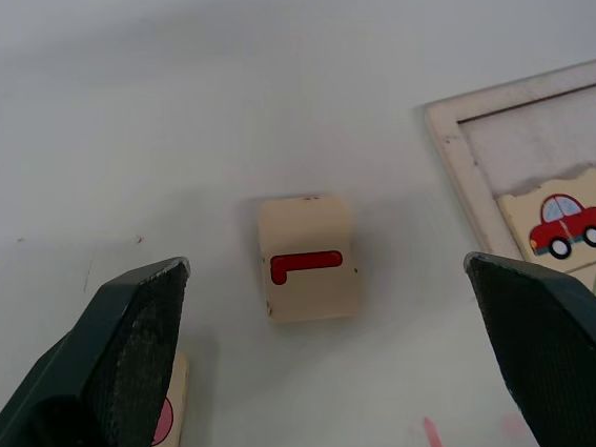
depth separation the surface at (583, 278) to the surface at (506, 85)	2.2 centimetres.
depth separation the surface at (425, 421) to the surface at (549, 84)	3.3 centimetres.
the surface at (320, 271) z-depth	12.1 centimetres.
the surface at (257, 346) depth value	11.7 centimetres.
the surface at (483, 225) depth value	12.9 centimetres.
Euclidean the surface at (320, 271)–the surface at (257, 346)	2.8 centimetres.
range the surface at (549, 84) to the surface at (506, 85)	1.6 centimetres.
